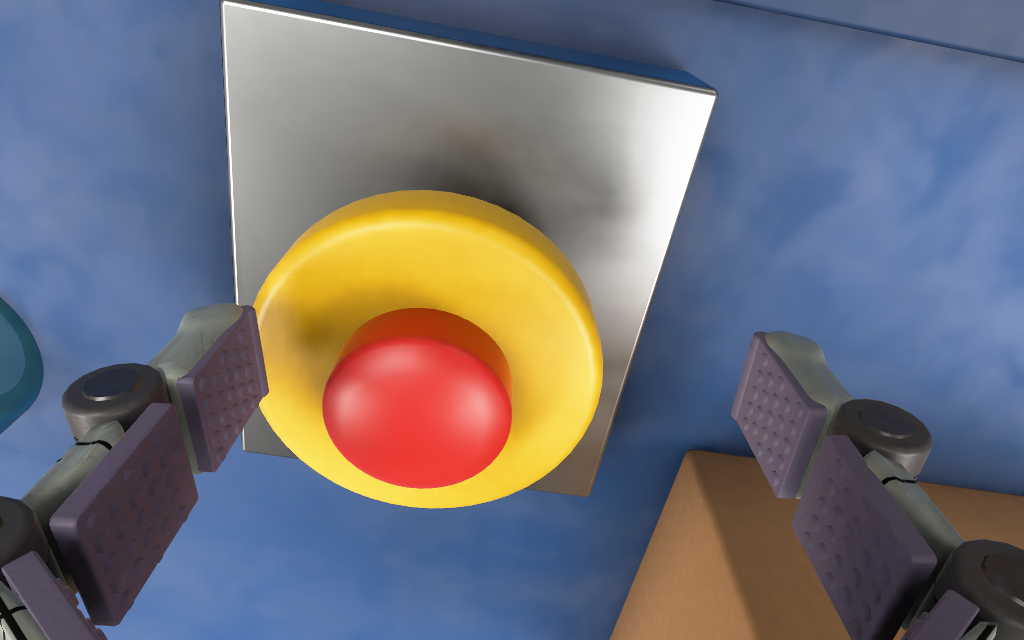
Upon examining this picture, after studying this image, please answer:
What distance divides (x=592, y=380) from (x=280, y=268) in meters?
0.078

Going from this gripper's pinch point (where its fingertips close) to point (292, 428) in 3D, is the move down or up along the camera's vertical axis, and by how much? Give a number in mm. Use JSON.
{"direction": "down", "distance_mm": 20}

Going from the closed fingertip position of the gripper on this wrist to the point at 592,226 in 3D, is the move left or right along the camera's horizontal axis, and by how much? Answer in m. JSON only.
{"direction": "right", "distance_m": 0.025}

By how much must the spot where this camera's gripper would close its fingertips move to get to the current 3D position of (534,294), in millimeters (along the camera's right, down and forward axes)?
(7, -15, 3)

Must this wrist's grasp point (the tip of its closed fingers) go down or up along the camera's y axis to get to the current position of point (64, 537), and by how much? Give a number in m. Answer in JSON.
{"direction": "down", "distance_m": 0.020}

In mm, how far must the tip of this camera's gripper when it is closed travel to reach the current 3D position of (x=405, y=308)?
26

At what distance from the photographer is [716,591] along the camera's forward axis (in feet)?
0.723

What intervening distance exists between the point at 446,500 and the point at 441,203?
0.084 m

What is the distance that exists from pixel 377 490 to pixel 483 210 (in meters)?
0.084

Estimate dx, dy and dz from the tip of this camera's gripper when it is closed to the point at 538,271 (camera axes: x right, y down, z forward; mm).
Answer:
(8, -20, 1)

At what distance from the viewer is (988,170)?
20.9 cm

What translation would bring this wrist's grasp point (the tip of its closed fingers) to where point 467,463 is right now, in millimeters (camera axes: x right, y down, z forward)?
(-9, 24, 5)

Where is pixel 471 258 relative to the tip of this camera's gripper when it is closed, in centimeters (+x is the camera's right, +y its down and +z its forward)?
(-0.7, -2.2, -0.1)

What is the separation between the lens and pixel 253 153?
0.173 metres

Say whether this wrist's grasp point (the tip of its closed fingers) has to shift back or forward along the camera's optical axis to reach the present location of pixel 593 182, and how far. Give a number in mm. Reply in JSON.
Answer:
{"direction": "forward", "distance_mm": 36}

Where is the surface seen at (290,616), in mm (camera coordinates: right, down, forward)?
(-116, 155, 327)

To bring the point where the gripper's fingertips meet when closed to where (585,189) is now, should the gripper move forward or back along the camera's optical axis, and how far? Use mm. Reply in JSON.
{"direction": "forward", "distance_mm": 37}

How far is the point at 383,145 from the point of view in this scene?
171 mm

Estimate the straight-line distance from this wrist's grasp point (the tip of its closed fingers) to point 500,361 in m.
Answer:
0.006

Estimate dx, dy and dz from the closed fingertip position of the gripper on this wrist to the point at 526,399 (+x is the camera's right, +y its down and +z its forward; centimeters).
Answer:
(0.5, 1.1, 1.8)
